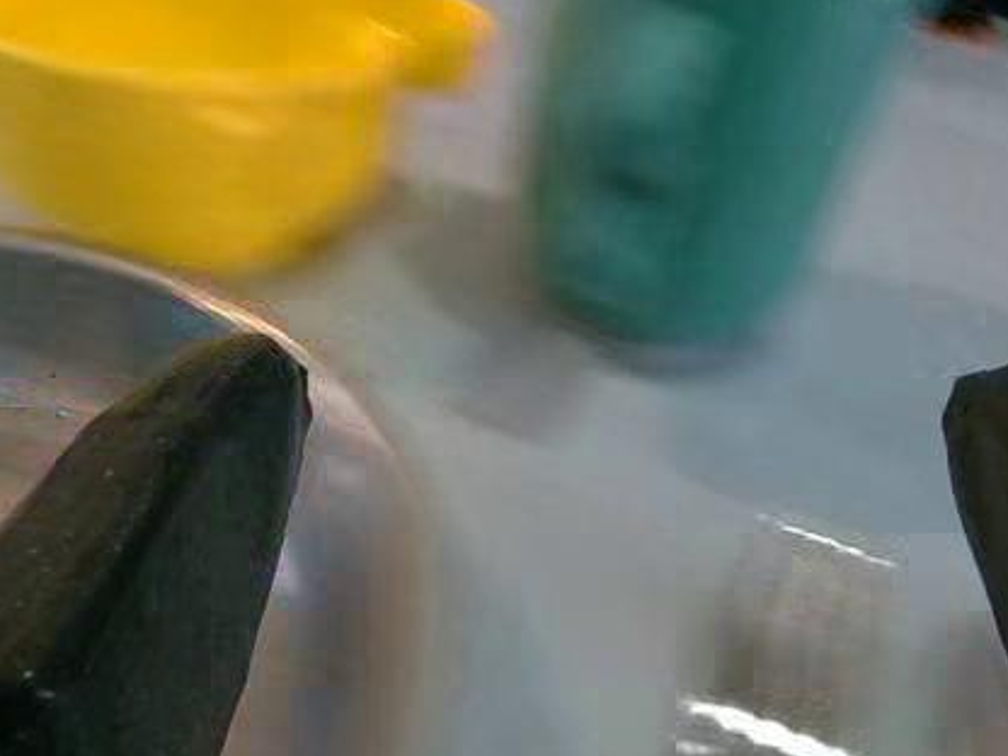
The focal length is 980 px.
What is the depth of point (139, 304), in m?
0.173
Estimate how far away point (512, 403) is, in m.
0.212
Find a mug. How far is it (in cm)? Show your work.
Location: (706, 110)
Edges: (549, 44), (838, 181)
Apparent span = sqrt((838 - 549)^2 + (181 - 44)^2) = 320 px
True span: about 6.7 cm
Distance from the camera = focal length * true span / apparent span = 980 * 6.7 / 320 = 20.5 cm
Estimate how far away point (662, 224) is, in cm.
20.5
